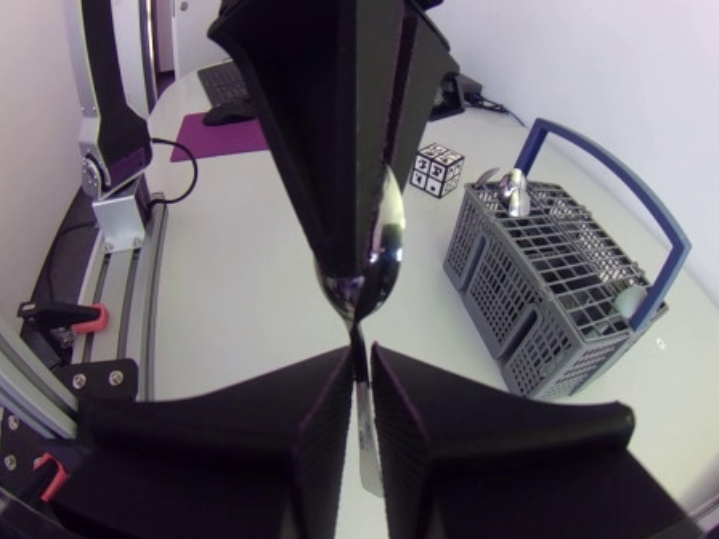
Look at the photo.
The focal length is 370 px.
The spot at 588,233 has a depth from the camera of 33.6 centimeters.
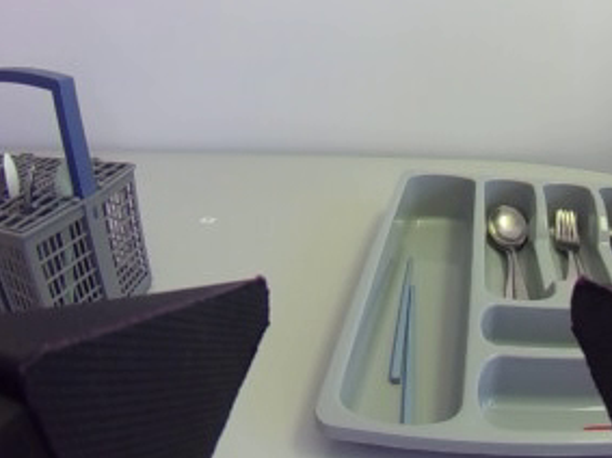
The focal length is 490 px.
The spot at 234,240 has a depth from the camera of 54.4 centimeters.
